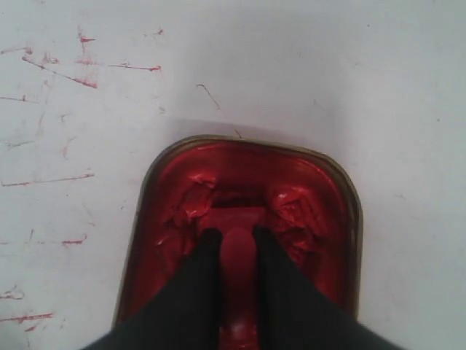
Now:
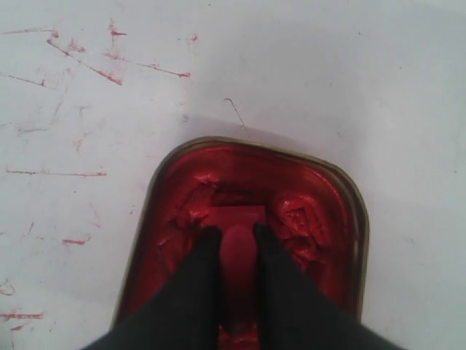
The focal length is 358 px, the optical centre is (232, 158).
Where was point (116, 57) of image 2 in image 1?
[88, 63]
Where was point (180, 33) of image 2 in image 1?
[146, 29]
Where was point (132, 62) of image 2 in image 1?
[104, 65]
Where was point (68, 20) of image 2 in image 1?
[39, 35]
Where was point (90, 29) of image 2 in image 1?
[61, 40]
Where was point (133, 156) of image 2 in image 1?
[117, 153]
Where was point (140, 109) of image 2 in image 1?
[118, 108]
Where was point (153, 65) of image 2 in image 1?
[125, 65]
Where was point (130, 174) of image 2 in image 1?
[117, 171]
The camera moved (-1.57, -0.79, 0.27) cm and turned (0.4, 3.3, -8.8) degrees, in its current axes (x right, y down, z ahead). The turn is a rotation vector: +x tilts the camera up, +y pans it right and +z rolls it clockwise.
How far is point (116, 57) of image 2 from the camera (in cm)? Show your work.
In image 1: (88, 63)
Lens distortion: small
With the camera's turn undone = (88, 63) rotated by (-0.4, -3.3, 8.8) degrees = (80, 40)
Shift in x = 80 - 116 = -36 px
Pixels from centre = 80 - 232 = -152 px
Depth = (focal length · move right - pixels from centre · move ahead) / shift = (358 · (-1.57) - (-152) · 0.27) / (-36) = (-562.06 - (-41.04)) / (-36) = -521.02 / (-36) = 14.5 cm
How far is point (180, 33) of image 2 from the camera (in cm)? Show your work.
In image 1: (146, 29)
Lens distortion: small
With the camera's turn undone = (146, 29) rotated by (-0.4, -3.3, 8.8) degrees = (145, 17)
Shift in x = 145 - 180 = -35 px
Pixels from centre = 145 - 232 = -87 px
Depth = (focal length · move right - pixels from centre · move ahead) / shift = (358 · (-1.57) - (-87) · 0.27) / (-35) = (-562.06 - (-23.49)) / (-35) = -538.57 / (-35) = 15.4 cm
